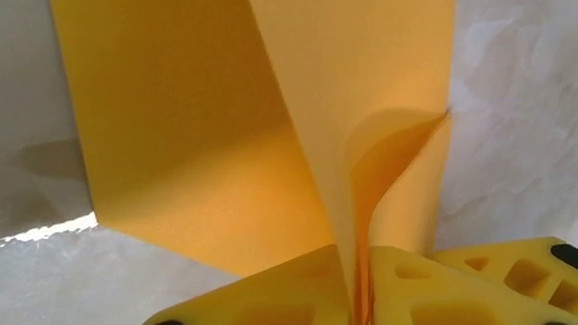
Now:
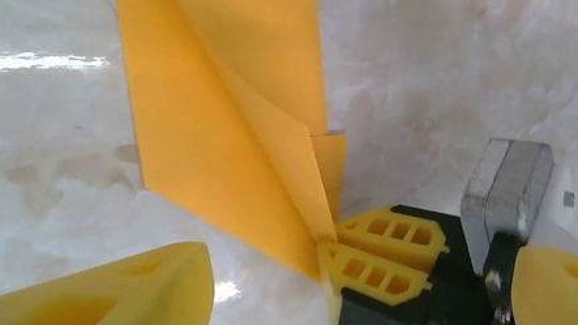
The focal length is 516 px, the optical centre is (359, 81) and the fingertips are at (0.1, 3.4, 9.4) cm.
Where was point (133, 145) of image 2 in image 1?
[68, 141]
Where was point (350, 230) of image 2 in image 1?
[475, 270]
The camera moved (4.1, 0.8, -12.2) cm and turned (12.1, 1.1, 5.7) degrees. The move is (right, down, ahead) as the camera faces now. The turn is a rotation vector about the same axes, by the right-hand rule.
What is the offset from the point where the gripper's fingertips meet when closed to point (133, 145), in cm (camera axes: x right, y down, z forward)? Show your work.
Same point in image 1: (68, 141)
Lens distortion: small
Corrected for the turn = (68, 141) rotated by (-12.1, -1.1, -5.7) degrees = (52, 289)
Parallax in y = 289 - 145 = 144 px
Pixels from centre = 289 - 81 = 208 px
Depth = (focal length · move down - pixels from centre · move ahead) / parallax = (516 · 0.8 - 208 · (-12.2)) / 144 = (412.8 - (-2537.6)) / 144 = 2950.4 / 144 = 20.5 cm
Right of the camera = (x - centre x) · depth / focal length = (133 - 359) · 20.5 / 516 = -9.0 cm
Down from the camera = (y - centre y) · depth / focal length = (145 - 81) · 20.5 / 516 = 2.5 cm
From the fingertips = (right, down, depth) - fingertips = (-9.0, 2.5, 20.5) - (0.1, 3.4, 9.4) = (-9.1, -0.9, 11.1) cm
Between the fingers? no
